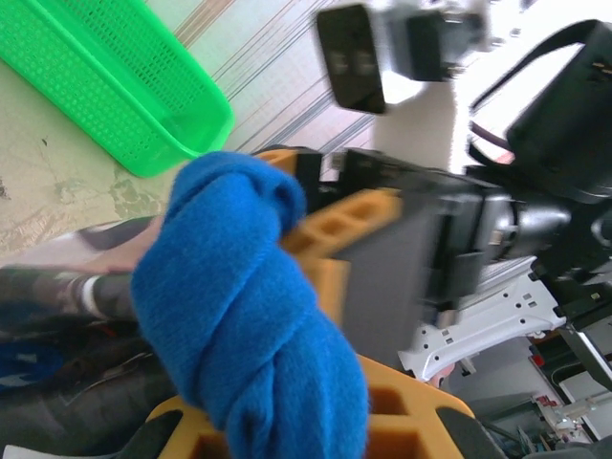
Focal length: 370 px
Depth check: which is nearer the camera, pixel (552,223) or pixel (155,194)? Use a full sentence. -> Pixel (552,223) and pixel (155,194) differ in depth, and the closer of them is pixel (552,223).
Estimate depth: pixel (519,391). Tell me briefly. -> The photo places pixel (519,391) at a depth of 2750 millimeters.
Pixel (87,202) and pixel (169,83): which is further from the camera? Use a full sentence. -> Between pixel (169,83) and pixel (87,202), the one that lies farther from the camera is pixel (169,83).
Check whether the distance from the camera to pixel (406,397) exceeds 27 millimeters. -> Yes
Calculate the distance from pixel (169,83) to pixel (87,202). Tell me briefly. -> The estimated distance from pixel (87,202) to pixel (169,83) is 308 millimeters.
